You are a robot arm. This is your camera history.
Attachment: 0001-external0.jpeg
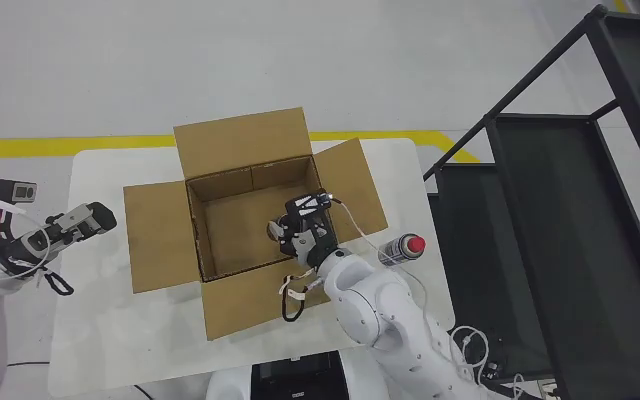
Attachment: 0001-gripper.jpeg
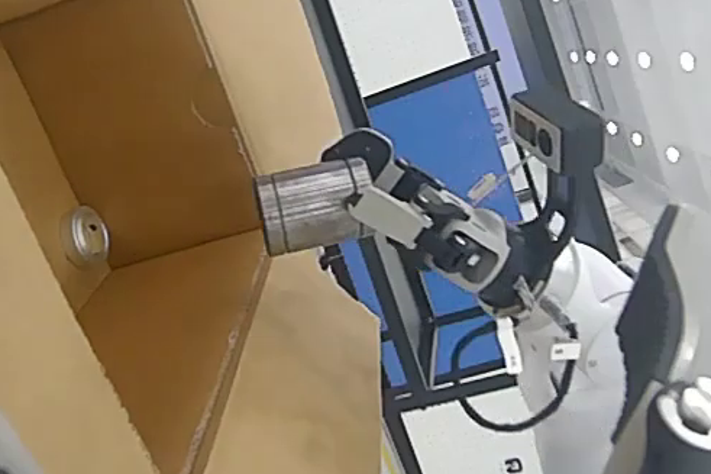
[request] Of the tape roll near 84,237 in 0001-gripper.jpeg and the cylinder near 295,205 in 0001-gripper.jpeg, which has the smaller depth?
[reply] the cylinder
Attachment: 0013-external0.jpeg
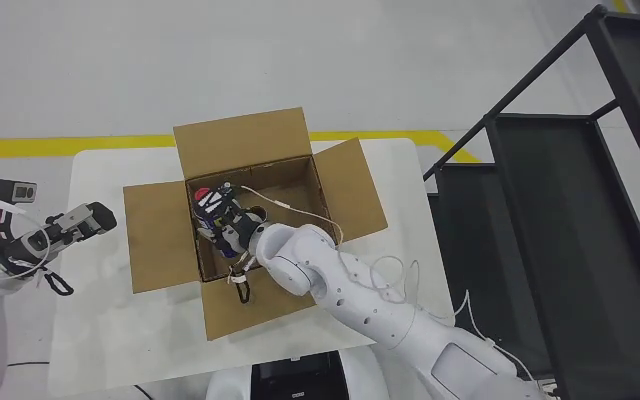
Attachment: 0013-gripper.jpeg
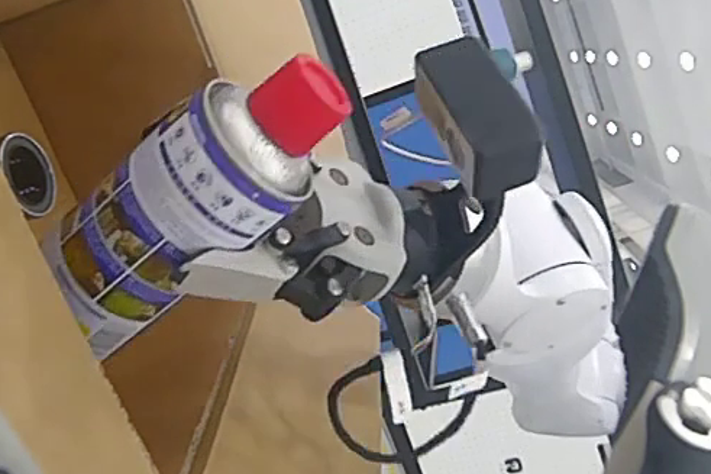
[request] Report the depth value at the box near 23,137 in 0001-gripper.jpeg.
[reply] roughly 52.6 cm
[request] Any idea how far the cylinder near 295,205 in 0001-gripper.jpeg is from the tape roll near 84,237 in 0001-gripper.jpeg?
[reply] roughly 22.3 cm
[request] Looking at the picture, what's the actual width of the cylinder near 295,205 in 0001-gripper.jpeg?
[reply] roughly 6.0 cm
